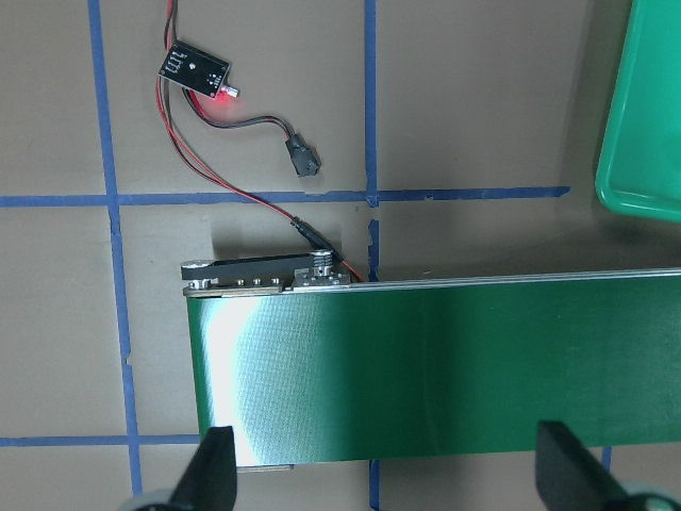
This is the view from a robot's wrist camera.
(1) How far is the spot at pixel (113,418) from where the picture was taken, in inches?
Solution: 19.3
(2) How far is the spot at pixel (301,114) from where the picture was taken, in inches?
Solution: 17.5
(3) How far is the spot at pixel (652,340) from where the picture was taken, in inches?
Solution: 16.2
